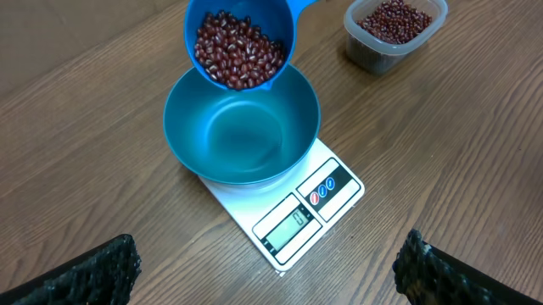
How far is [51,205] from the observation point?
348 millimetres

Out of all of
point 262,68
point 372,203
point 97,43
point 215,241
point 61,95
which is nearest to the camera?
point 262,68

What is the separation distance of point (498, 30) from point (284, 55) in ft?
1.735

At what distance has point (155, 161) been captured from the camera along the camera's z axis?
378 mm

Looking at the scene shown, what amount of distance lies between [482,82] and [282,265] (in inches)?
17.30

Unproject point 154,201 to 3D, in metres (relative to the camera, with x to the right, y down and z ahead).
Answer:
(-0.152, 0.062, 0.354)

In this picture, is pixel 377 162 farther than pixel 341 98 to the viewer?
No

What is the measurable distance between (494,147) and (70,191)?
1.945ft

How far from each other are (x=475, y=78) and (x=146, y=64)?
548 millimetres

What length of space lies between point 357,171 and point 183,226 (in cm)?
23.9

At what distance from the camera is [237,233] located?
338 millimetres

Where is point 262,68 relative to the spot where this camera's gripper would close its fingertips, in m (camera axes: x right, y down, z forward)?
(-0.007, -0.098, 0.112)

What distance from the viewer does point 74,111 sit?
1.350 ft

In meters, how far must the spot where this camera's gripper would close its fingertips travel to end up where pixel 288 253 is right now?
0.235

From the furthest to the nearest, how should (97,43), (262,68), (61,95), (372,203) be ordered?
(97,43)
(61,95)
(372,203)
(262,68)

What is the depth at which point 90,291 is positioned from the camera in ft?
0.241

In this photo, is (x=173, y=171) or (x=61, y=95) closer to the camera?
(x=173, y=171)

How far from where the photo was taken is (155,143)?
0.390m

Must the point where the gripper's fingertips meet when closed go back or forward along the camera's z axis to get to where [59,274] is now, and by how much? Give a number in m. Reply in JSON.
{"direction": "back", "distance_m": 0.030}

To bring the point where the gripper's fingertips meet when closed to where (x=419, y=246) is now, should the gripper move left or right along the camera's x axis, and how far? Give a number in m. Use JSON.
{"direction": "right", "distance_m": 0.047}

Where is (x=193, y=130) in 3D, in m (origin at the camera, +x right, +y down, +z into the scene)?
(-0.097, -0.028, 0.335)

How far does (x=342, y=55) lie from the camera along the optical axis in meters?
0.470

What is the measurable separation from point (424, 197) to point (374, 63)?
0.700 feet

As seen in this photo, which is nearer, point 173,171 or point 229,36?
point 229,36

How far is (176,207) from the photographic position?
351 millimetres

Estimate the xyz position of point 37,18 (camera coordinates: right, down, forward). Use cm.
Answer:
(-33.5, -19.3, 39.0)

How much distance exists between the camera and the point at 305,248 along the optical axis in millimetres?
319
